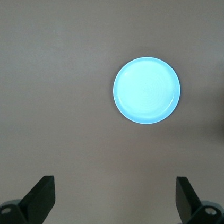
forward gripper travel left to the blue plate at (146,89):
431 mm
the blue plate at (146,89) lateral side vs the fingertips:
Right
